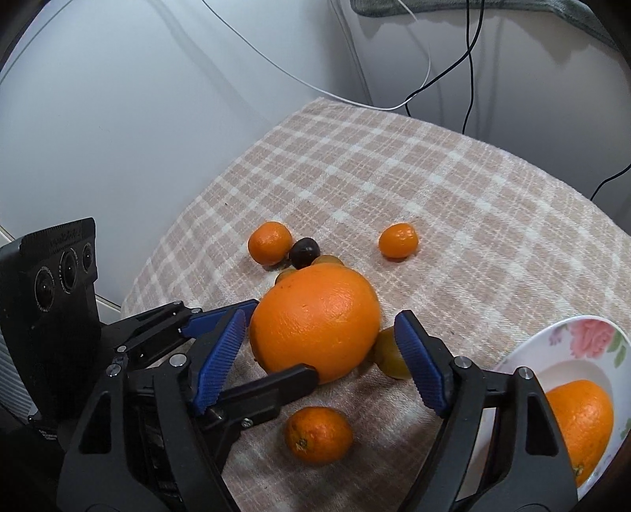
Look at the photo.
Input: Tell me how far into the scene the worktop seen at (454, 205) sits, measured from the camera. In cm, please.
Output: 17.3
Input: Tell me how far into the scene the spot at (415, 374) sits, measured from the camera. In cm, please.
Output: 8.3
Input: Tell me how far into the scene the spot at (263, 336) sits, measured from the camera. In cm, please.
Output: 11.3
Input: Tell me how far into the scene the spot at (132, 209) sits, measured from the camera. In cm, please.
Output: 26.2
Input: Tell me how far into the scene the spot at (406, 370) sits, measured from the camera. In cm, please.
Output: 11.3
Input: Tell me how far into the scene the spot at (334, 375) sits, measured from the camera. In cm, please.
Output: 11.1
